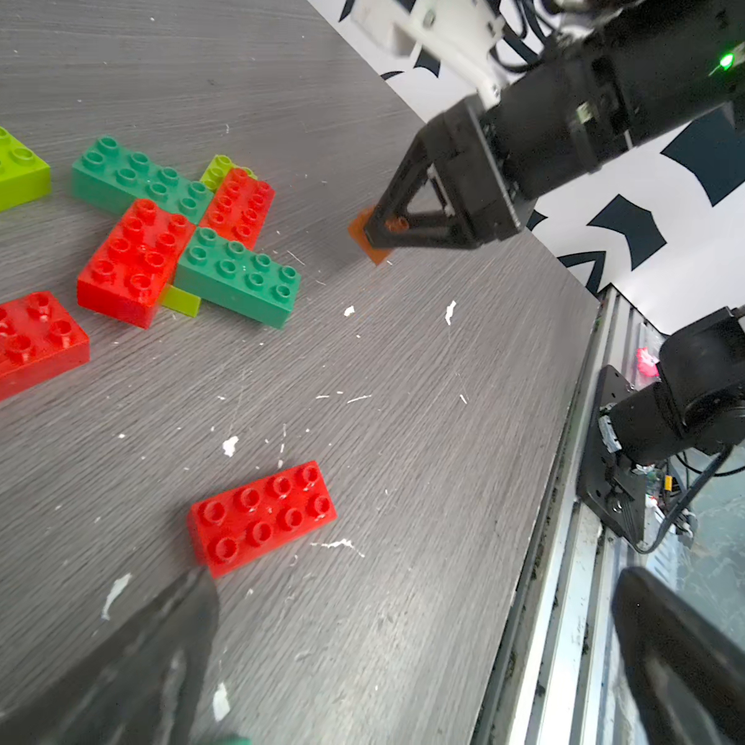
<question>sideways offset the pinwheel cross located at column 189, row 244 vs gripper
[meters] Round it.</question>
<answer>left by 0.12 meters</answer>
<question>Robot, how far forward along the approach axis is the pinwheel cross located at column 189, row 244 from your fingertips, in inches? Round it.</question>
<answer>7 inches</answer>
